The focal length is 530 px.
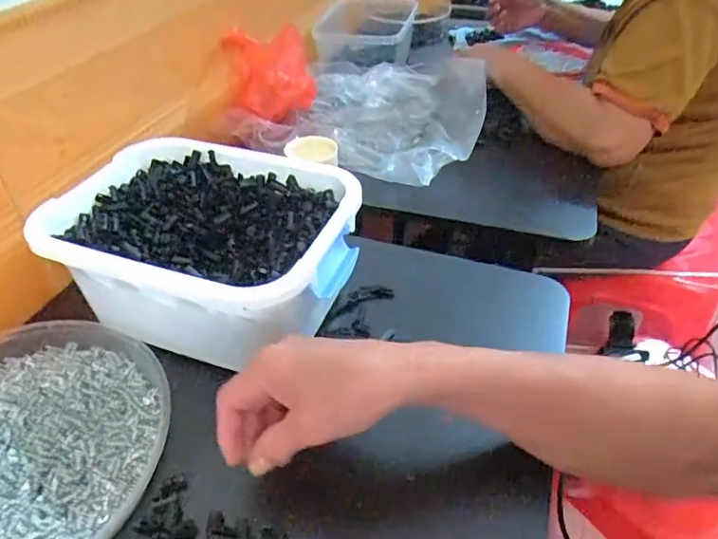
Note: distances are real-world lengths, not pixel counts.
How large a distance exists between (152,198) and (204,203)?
4.9 cm

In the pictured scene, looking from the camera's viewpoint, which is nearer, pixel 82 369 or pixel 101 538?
pixel 101 538

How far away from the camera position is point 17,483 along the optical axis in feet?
1.236

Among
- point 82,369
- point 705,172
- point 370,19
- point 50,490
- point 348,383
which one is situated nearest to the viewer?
point 348,383

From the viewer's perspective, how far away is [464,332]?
1.828 feet

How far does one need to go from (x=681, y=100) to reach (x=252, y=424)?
0.681m

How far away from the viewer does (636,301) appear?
106.0cm

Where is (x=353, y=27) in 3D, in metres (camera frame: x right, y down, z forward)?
(-0.012, -0.517, 1.141)

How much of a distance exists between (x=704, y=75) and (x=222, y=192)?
2.179 ft

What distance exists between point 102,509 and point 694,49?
0.839 metres

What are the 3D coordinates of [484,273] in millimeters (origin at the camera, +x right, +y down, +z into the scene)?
(134, 5, 572)

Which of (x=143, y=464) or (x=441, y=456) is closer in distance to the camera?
(x=143, y=464)

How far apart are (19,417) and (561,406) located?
391mm

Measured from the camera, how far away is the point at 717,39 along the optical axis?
710mm

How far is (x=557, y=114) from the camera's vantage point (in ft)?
2.716

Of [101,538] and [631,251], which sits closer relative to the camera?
[101,538]

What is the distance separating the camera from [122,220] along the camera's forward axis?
0.501 meters

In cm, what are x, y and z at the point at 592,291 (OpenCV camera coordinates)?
(44.4, 4.3, 101.7)

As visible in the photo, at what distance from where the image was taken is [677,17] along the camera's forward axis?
0.693 m

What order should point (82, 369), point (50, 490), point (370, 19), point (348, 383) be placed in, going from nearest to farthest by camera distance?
point (348, 383) → point (50, 490) → point (82, 369) → point (370, 19)

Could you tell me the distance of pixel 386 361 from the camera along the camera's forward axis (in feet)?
1.118

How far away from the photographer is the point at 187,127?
70.1cm

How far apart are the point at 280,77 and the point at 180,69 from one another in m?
0.141
